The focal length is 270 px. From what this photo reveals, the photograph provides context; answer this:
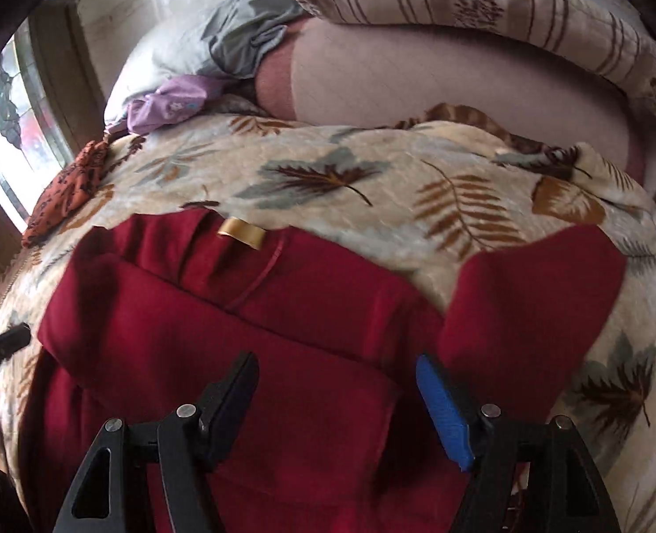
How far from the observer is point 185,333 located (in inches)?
6.77

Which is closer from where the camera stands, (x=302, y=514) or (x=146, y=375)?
(x=302, y=514)

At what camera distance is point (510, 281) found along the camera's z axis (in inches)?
6.58

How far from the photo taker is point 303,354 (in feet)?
0.53

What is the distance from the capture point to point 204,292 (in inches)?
8.07

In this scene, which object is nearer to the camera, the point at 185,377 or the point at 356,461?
the point at 356,461

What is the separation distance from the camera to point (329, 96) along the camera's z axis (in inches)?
15.26

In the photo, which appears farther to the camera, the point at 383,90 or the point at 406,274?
the point at 383,90

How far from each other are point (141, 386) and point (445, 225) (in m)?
0.28

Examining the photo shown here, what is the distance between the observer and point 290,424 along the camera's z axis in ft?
0.44

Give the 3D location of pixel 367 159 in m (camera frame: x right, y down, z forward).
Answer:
(0.048, -0.132, 0.313)

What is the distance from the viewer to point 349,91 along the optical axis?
373 mm

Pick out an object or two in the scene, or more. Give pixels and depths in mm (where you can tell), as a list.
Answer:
- window (9,118)
- garment (252,348)
- unfolded sleeve (534,307): 152 mm

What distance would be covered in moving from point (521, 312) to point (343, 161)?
10.03 inches

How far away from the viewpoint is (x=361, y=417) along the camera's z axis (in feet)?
0.43

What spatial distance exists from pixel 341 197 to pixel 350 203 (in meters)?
0.01

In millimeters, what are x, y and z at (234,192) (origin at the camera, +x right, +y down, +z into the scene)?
(-109, -87, 296)

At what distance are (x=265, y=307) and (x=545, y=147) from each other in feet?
1.34
